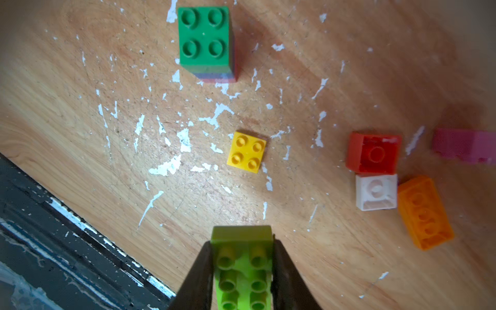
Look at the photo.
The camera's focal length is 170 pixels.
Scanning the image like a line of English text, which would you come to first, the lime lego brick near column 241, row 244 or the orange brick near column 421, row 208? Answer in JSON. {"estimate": "the lime lego brick"}
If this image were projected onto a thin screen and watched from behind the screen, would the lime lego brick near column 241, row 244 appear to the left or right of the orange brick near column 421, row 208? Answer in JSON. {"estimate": "right"}
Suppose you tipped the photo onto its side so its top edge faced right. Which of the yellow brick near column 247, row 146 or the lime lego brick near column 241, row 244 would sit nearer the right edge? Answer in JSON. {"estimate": "the yellow brick"}
